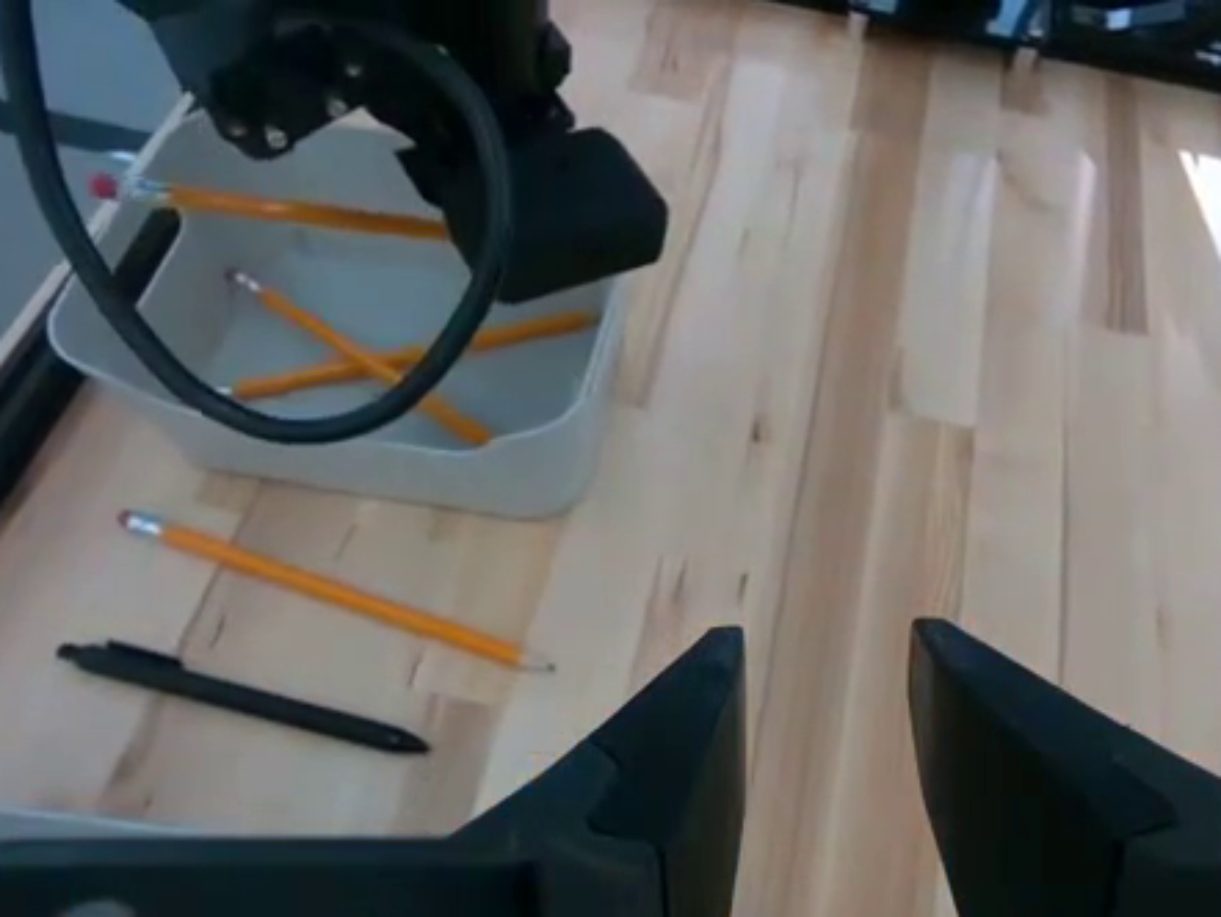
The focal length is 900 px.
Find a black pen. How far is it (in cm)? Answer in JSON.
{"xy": [133, 664], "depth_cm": 33.7}
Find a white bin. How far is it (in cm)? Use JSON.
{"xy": [379, 285], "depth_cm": 43.3}
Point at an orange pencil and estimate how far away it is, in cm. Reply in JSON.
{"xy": [263, 208], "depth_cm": 36.0}
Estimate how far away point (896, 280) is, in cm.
46.9
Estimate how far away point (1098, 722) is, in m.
0.077
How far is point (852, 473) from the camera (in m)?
0.412
